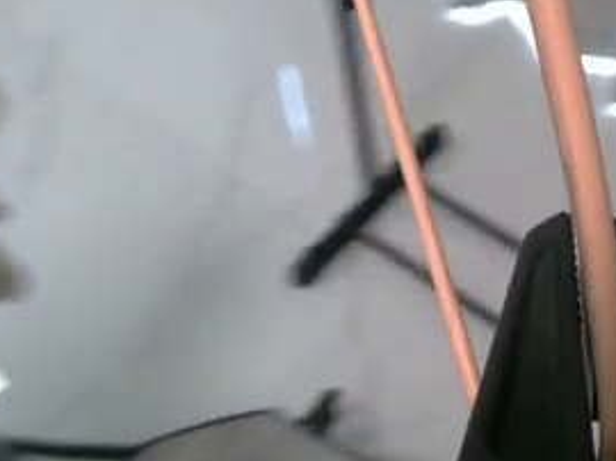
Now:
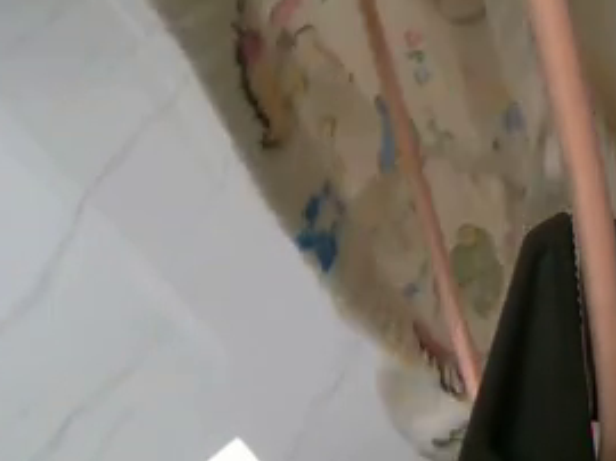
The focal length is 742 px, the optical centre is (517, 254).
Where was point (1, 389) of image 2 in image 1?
out of view
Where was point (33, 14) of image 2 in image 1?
out of view
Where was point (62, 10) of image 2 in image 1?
out of view
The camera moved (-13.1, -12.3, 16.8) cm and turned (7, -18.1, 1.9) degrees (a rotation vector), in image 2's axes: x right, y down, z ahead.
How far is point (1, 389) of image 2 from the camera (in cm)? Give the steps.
In image 1: out of view, so can't triangulate
Estimated depth ≈ 138.2 cm
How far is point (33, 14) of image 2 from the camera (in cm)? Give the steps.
In image 1: out of view, so can't triangulate
Estimated depth ≈ 215.0 cm
